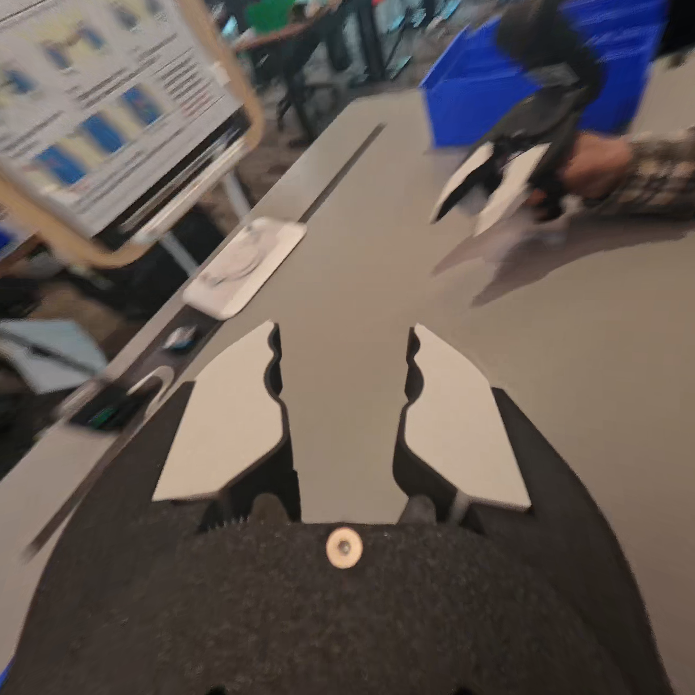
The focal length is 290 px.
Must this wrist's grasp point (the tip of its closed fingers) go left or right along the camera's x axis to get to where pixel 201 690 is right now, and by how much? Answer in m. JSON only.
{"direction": "left", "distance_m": 0.017}

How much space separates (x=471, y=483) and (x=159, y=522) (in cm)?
6.4

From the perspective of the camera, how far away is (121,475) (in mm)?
63

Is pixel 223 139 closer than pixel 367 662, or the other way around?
pixel 367 662

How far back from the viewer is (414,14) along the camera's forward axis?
3.106 m

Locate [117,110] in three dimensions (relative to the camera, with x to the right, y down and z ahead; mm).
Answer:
(-257, -264, 325)

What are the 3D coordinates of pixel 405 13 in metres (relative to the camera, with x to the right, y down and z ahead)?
(0.532, -3.058, 2.670)

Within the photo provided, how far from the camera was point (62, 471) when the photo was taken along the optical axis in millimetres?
424

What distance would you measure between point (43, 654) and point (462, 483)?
0.239 feet

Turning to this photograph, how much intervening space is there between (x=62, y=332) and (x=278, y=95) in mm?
3730

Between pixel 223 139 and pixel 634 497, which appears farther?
pixel 223 139

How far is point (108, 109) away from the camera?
1.049 feet

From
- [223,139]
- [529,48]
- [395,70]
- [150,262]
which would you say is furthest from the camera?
[395,70]

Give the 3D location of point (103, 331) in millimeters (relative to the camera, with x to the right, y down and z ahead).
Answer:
(-1656, -109, 1981)

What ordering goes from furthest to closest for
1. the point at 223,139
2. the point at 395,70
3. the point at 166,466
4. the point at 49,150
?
the point at 395,70 → the point at 223,139 → the point at 49,150 → the point at 166,466

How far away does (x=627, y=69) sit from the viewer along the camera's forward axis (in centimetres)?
35.3

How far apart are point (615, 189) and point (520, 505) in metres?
0.396

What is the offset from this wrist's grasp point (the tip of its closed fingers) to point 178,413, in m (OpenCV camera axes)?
(-0.045, 0.028, -0.065)

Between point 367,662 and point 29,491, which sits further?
point 29,491

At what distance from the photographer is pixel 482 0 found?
2928 millimetres

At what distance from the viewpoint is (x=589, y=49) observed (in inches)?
9.78

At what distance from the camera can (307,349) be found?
0.397 metres

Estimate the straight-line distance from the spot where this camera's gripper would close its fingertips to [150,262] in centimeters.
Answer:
126.7

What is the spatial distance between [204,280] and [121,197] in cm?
18.6

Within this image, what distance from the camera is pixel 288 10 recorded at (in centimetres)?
173.8

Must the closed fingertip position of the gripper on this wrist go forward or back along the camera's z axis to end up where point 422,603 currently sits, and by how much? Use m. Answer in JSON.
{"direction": "back", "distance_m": 0.100}

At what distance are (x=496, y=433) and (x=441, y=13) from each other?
4.663 m
